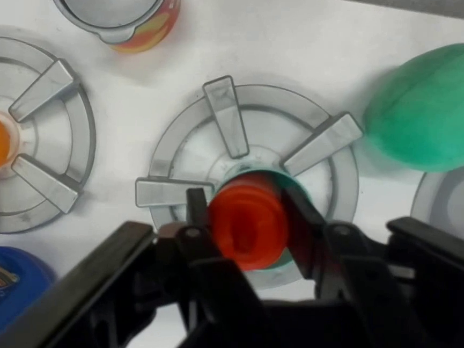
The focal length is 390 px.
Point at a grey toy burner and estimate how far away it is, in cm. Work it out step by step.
Location: (170, 193)
Endpoints: (155, 152), (349, 146)
Apparent size = sqrt((349 - 155)^2 + (152 - 146)^2) = 194 px
Real size ≈ 11.9 cm
Depth = focal length * real size / apparent size = 390 * 11.9 / 194 = 23.9 cm
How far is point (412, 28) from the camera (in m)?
0.248
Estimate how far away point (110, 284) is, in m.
0.100
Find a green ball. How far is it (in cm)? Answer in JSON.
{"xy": [443, 107], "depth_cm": 19.2}
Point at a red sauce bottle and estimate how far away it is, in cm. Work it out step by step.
Location: (246, 224)
Endpoints: (243, 182), (256, 269)
Apparent size = sqrt((256 - 243)^2 + (269 - 182)^2) = 88 px
Real size ≈ 3.7 cm
Depth = focal length * real size / apparent size = 390 * 3.7 / 88 = 16.4 cm
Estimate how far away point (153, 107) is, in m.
0.264
